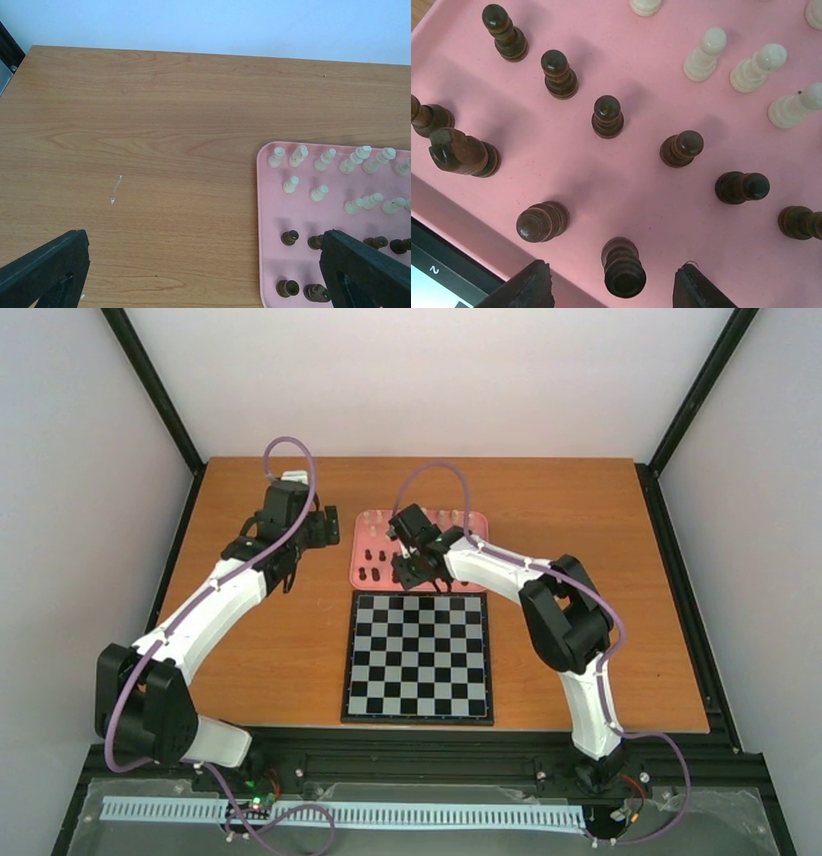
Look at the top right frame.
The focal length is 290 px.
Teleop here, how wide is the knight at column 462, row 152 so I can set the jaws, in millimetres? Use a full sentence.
The width of the knight at column 462, row 152 is 15 millimetres.

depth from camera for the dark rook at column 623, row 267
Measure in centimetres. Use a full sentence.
From the viewpoint of this photo, the dark rook at column 623, row 267 is 9.2 centimetres away.

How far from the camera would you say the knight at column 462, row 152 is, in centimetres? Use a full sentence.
Measured from the camera, the knight at column 462, row 152 is 10.8 centimetres away.

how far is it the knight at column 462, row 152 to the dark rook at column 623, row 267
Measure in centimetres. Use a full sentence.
Measured in 3D, the distance from the knight at column 462, row 152 to the dark rook at column 623, row 267 is 7.3 centimetres.

